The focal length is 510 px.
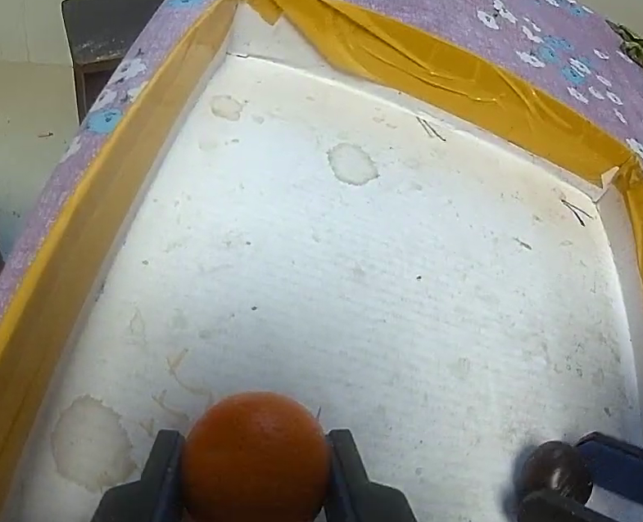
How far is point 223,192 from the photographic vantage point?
17.4cm

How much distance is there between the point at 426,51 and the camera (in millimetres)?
222

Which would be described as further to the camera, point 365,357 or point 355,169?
point 355,169

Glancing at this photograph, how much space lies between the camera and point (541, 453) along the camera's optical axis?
13.9cm

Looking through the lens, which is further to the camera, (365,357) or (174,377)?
(365,357)

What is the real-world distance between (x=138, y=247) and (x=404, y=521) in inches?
4.42

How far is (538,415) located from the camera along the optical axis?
16.5cm

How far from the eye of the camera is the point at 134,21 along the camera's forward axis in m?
0.731

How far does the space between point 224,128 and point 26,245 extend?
0.291ft

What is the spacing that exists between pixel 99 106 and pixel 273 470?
0.176m

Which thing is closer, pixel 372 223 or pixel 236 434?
pixel 236 434

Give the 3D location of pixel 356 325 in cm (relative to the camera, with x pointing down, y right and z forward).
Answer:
(2.0, 1.1, 16.1)

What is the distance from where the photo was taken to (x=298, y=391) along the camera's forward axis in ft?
0.462

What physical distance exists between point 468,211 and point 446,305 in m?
0.055

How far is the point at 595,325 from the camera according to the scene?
0.666 ft

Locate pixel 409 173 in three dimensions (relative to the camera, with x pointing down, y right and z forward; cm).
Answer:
(-3.8, 3.8, 21.3)

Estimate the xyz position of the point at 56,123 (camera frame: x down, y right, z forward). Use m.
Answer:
(-0.386, -0.690, 1.181)

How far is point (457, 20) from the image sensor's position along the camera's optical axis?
14.06 inches

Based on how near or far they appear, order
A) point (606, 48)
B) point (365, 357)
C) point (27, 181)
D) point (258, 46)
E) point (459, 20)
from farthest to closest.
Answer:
1. point (27, 181)
2. point (606, 48)
3. point (459, 20)
4. point (258, 46)
5. point (365, 357)

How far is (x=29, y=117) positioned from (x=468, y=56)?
4.319 ft

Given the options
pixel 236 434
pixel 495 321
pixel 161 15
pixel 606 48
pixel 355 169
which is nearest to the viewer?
pixel 236 434

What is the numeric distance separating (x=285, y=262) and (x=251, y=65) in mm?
112

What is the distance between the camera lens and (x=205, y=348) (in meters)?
0.139
